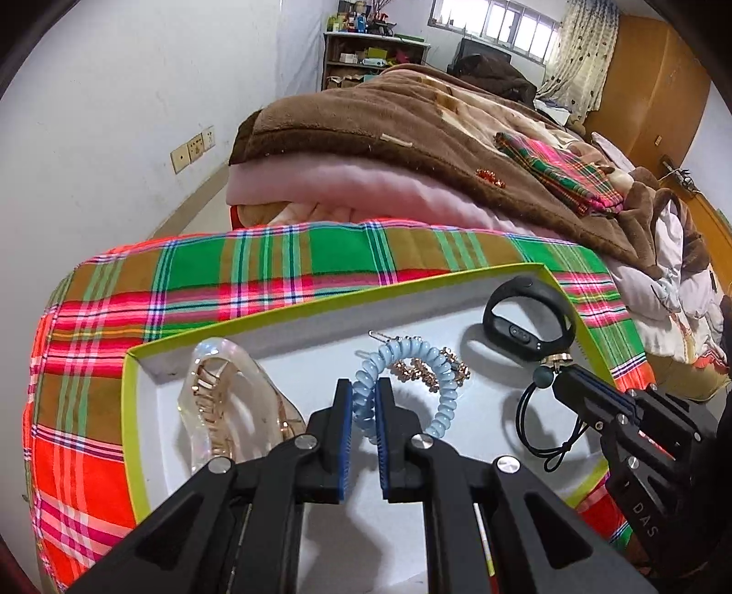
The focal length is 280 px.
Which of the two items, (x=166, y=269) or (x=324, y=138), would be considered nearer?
(x=166, y=269)

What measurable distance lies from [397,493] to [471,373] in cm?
11.0

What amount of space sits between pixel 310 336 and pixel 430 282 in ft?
0.244

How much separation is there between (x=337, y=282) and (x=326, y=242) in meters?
0.035

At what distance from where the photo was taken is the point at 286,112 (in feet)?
0.978

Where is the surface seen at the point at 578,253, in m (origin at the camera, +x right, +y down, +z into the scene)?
(0.256, -0.072, 0.255)

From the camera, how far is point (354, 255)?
0.644 ft

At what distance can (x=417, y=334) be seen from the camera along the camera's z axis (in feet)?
0.557

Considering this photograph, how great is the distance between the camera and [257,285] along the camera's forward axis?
0.176m

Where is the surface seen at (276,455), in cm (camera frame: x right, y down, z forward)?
(-2.5, 4.1, 7.2)

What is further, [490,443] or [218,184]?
[218,184]

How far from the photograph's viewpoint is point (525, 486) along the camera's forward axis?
0.177 feet

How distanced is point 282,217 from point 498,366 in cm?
30.2

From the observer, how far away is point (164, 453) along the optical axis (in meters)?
0.111

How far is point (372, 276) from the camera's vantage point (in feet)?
0.626

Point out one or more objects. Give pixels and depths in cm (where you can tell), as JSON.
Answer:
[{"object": "light-blue spiral hair tie", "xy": [445, 372]}, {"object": "folded plaid cloth", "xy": [558, 174], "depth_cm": 43.4}, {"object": "small orange ornament", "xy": [490, 176], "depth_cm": 37.2}, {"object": "black wristband", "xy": [531, 320], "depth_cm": 18.8}, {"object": "black elastic hair tie", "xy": [535, 425]}]

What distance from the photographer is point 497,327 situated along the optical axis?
16.6 centimetres

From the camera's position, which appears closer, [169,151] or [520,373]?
[520,373]
